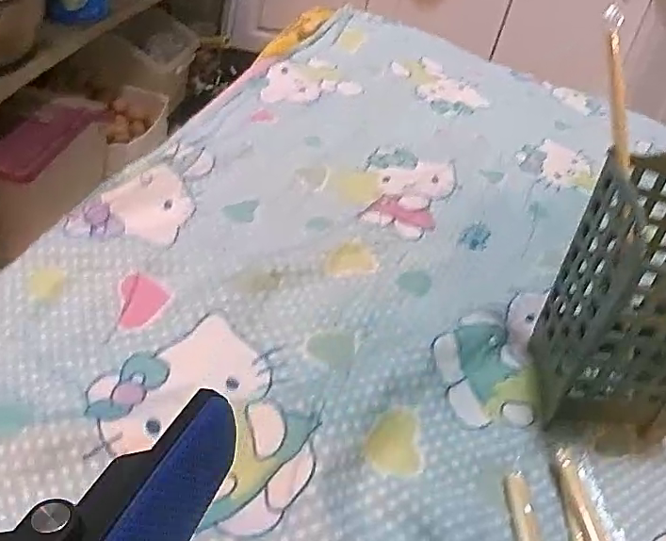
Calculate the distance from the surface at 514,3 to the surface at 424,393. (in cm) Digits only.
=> 156.4
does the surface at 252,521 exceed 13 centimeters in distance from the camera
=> Yep.
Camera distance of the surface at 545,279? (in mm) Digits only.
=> 359
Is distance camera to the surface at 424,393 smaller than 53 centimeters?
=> Yep.
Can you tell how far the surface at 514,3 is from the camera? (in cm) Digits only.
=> 151.0
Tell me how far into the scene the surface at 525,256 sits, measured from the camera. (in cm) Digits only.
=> 37.4
